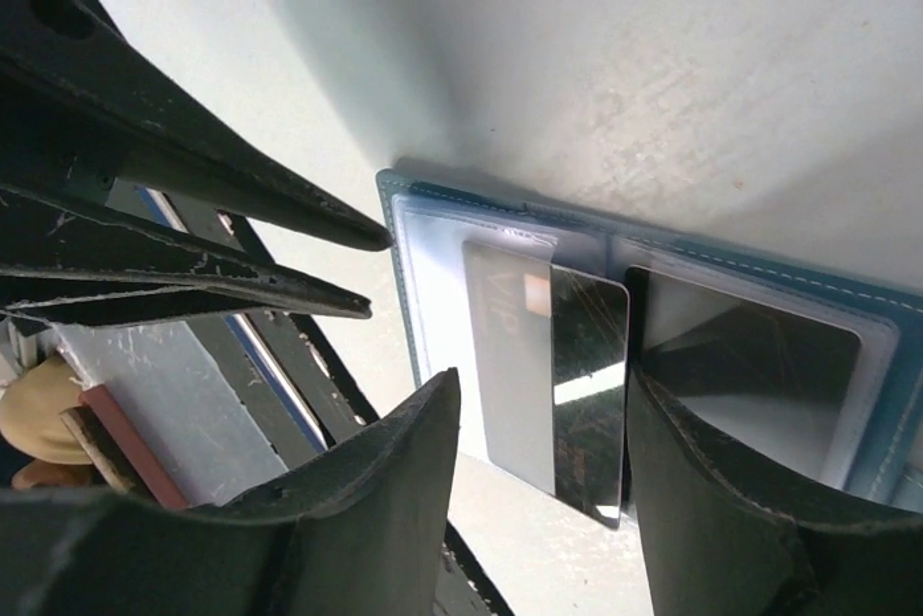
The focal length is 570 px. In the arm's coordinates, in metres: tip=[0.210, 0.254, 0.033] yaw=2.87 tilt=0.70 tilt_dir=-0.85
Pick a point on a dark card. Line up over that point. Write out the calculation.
Dark card: pixel (591, 398)
Going straight down, the gripper lands at: (564, 363)
Gap right in the picture ~ 0.008 m
Gap up in the picture ~ -0.008 m
Picture right, in the arm's axes = (cos(yaw), sin(yaw)) = (cos(2.87), sin(2.87)) = (-0.963, 0.268)
Picture up, in the arm's axes = (-sin(yaw), cos(yaw)) = (-0.268, -0.963)
Move = gap right * picture right + gap up * picture up = 0.008 * (-0.963, 0.268) + (-0.008) * (-0.268, -0.963) = (-0.006, 0.010) m
New position = tip + move = (0.210, 0.254) + (-0.006, 0.010) = (0.204, 0.264) m
Length of the move = sqrt((-0.006)**2 + 0.010**2) = 0.012 m
Lined up before moving (within 0.02 m)? 0.012 < 0.02, so yes
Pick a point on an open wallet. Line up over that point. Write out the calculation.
Open wallet: pixel (909, 331)
Going straight down, the gripper lands at: (564, 363)
Gap right in the picture ~ 0.074 m
Gap up in the picture ~ 0.032 m
Picture right, in the arm's axes = (cos(yaw), sin(yaw)) = (cos(2.87), sin(2.87)) = (-0.963, 0.268)
Picture up, in the arm's axes = (-sin(yaw), cos(yaw)) = (-0.268, -0.963)
Move = gap right * picture right + gap up * picture up = 0.074 * (-0.963, 0.268) + 0.032 * (-0.268, -0.963) = (-0.080, -0.011) m
New position = tip + move = (0.210, 0.254) + (-0.080, -0.011) = (0.130, 0.243) m
Length of the move = sqrt((-0.080)**2 + (-0.011)**2) = 0.081 m
Lined up before moving (within 0.02 m)? 0.081 >= 0.02, so no
